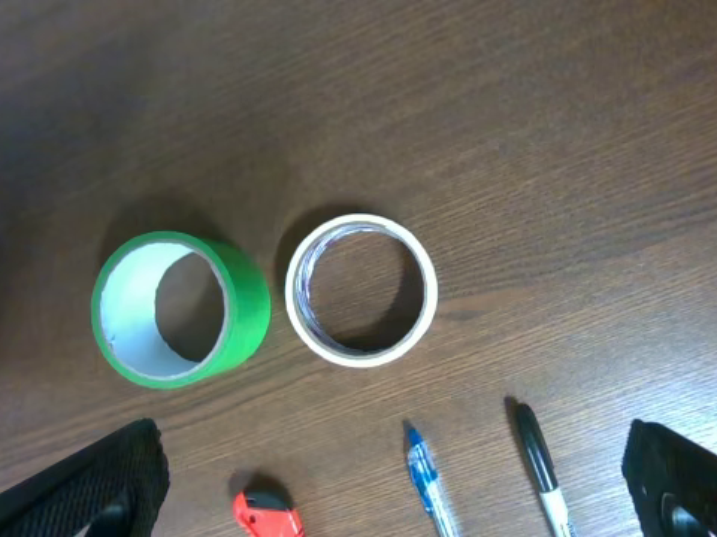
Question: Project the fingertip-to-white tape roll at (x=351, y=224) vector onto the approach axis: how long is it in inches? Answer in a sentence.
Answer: Only counting the approach direction, the white tape roll at (x=351, y=224) is forward of the fingertip plane by 8.1 inches.

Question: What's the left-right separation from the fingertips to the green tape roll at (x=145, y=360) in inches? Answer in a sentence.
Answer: The lateral move that lines the hand up with the green tape roll at (x=145, y=360) is 6.1 inches to the left.

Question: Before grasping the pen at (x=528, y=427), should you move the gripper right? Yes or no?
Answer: yes

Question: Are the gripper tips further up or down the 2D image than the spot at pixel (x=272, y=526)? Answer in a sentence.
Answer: The gripper tips are further up in the 2D image.

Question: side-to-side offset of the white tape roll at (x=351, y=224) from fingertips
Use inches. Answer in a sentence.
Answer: The horizontal offset in the image from the tool tip to the white tape roll at (x=351, y=224) is 1.2 inches to the left.

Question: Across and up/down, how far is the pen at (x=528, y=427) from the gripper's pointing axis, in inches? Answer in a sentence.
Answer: To line the gripper up with the pen at (x=528, y=427) in its own frame, it should move 3.0 inches to the right and 5.4 inches down.

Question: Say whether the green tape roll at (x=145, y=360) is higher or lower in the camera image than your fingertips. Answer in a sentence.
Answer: The green tape roll at (x=145, y=360) is higher in the camera image.

